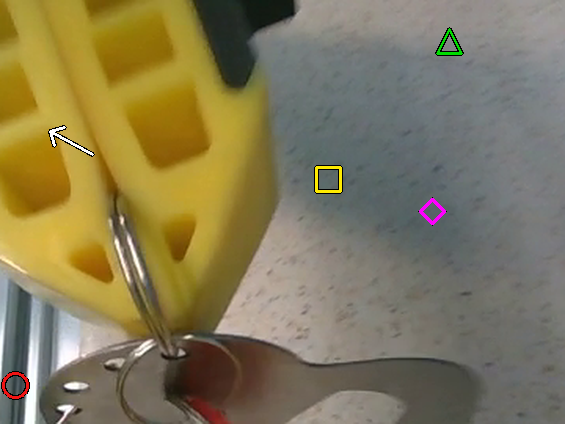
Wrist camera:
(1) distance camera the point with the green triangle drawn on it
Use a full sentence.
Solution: In this image, the depth of the point with the green triangle drawn on it is roughly 391 mm.
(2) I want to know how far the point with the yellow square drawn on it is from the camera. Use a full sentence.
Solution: The point with the yellow square drawn on it lies at roughly 337 mm from the camera.
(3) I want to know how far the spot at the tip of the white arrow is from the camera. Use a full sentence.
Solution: The distance from the camera to the spot at the tip of the white arrow is 83 mm.
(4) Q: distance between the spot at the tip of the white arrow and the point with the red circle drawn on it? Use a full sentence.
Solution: The spot at the tip of the white arrow and the point with the red circle drawn on it are 236 mm apart.
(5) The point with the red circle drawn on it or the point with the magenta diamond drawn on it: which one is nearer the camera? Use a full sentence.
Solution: Comparing the point with the red circle drawn on it with the point with the magenta diamond drawn on it, the nearer to the camera is the point with the red circle drawn on it.
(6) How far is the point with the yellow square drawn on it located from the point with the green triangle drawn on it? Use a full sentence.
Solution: Going straight from the point with the yellow square drawn on it to the point with the green triangle drawn on it covers 124 mm.
